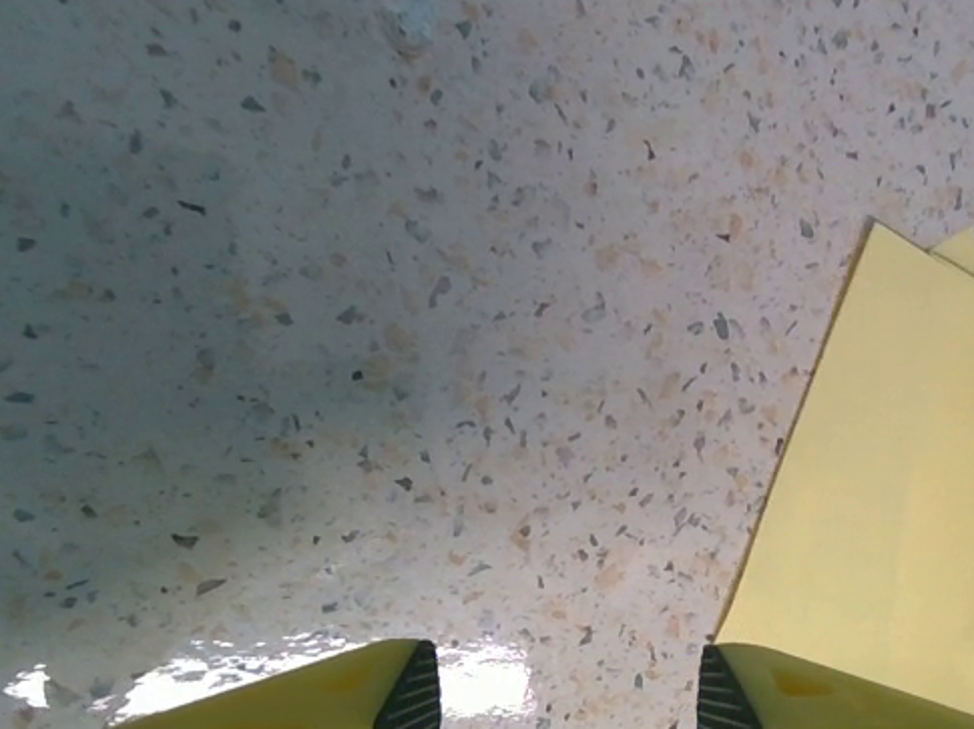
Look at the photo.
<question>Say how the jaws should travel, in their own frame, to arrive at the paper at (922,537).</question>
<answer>right: 8.4 cm, then down: 4.2 cm, then forward: 8.3 cm</answer>
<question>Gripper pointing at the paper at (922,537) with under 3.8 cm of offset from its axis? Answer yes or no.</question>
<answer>no</answer>
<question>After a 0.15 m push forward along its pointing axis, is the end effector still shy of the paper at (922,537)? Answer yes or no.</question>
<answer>no</answer>
